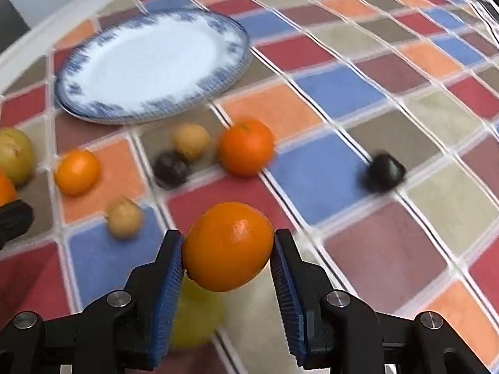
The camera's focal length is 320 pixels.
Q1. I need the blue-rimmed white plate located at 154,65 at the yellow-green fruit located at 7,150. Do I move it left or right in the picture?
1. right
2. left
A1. 2. left

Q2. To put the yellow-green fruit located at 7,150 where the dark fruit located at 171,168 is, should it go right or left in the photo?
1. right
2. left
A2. 1. right

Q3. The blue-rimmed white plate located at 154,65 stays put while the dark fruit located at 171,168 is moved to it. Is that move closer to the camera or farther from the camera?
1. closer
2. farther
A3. 2. farther

